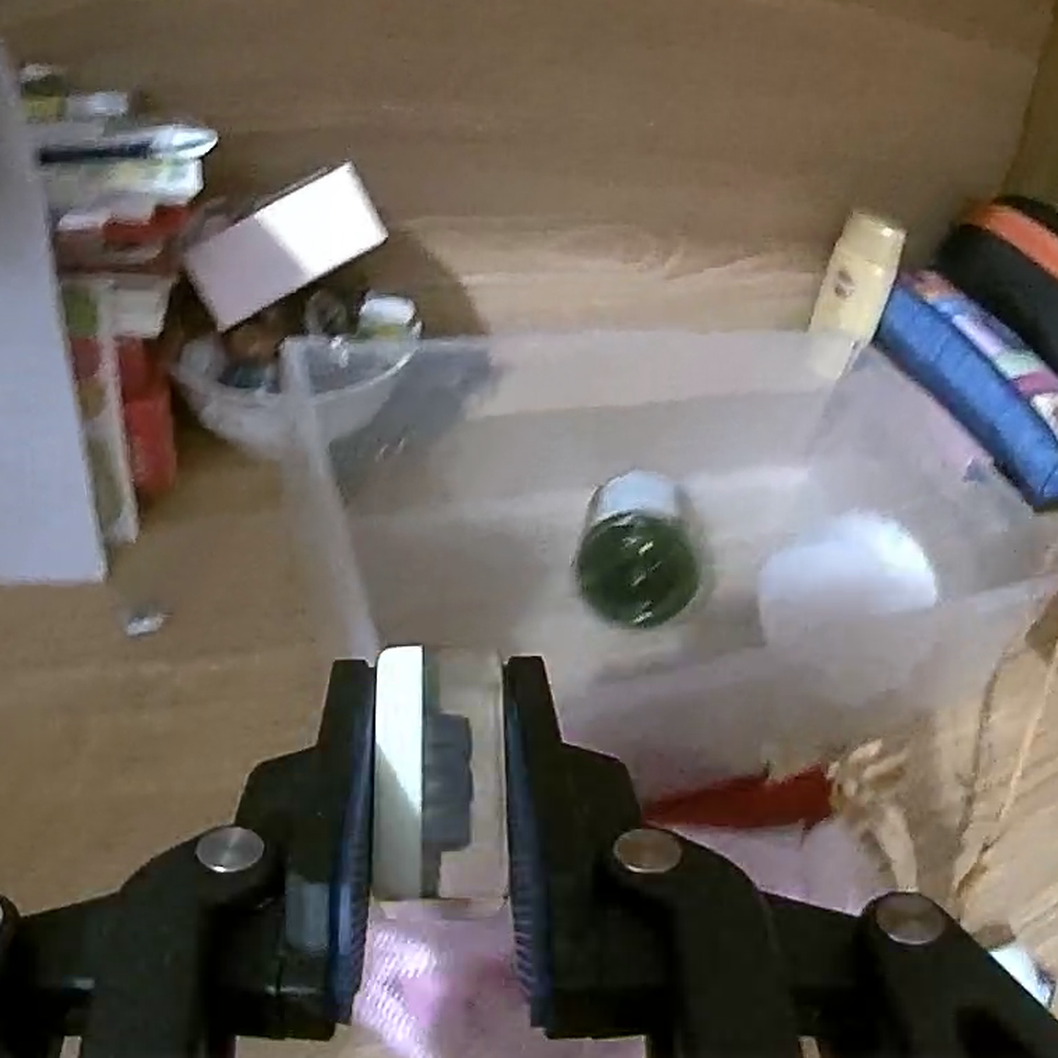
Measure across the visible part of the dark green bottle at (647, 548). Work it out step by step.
Real span ≈ 4.3 cm
Edge pixels: (574, 573), (694, 533)
Apparent span = √((694 - 574)² + (573 - 533)²) = 126 px
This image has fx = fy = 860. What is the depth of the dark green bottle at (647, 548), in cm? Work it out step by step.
Distance = focal length · real span / apparent span = 860 · 4.3 / 126 = 29.3 cm
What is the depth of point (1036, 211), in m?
0.394
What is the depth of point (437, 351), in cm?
30.5
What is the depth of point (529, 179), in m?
0.395
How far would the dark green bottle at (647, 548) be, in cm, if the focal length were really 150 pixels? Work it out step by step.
Distance = focal length · real span / apparent span = 150 · 4.3 / 126 = 5.1 cm
